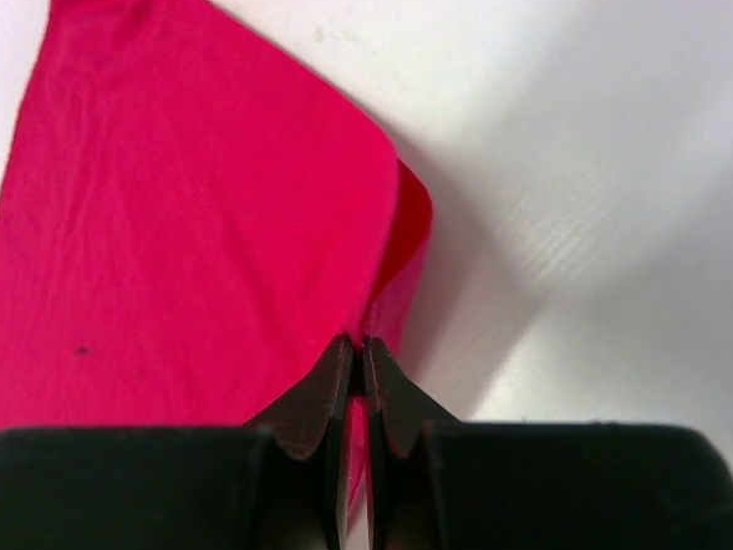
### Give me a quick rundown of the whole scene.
A bright pinkish-red piece of fabric lies on a plain whitish surface with soft shadows across it. Two dark gripper fingers reach in from the bottom, with their tips meeting at a folded edge of the fabric.

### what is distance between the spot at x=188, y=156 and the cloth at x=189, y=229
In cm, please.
roughly 4.6 centimetres

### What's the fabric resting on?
A plain whitish surface

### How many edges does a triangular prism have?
Nine

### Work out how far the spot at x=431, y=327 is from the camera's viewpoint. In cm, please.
roughly 23.0 centimetres

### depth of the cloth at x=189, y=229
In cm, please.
roughly 30.9 centimetres

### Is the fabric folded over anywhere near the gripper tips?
Yes, along its right edge

